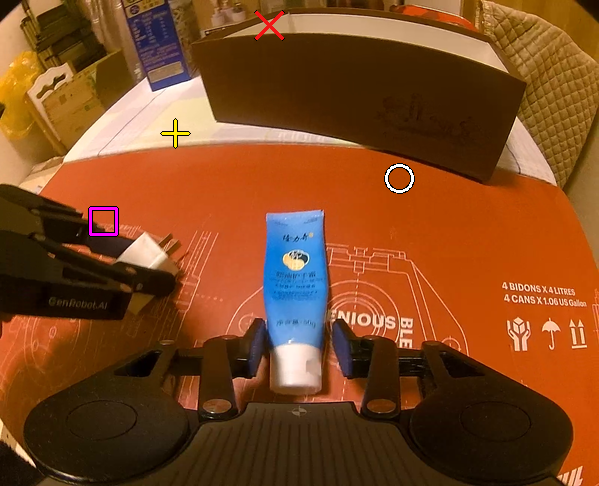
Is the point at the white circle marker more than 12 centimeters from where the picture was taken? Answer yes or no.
yes
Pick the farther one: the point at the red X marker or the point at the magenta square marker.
point at the red X marker
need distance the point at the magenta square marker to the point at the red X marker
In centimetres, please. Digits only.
37.3
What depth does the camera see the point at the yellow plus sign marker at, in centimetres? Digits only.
32.8
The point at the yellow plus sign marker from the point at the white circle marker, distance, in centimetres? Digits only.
29.1
